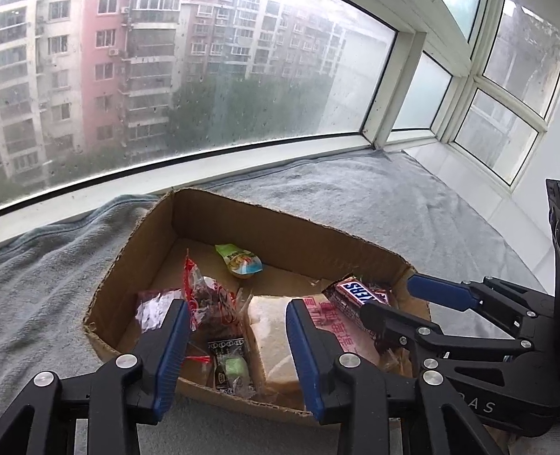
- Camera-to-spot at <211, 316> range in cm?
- 17.9 centimetres.
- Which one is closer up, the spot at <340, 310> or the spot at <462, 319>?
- The spot at <340, 310>.
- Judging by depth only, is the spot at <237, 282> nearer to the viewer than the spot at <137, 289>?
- No.
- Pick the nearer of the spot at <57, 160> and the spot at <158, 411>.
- The spot at <158, 411>.
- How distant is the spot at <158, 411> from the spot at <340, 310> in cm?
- 18.6 centimetres.
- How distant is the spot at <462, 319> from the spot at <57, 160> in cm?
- 53.6 centimetres.
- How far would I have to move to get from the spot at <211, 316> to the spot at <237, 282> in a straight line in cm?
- 8.7 centimetres.
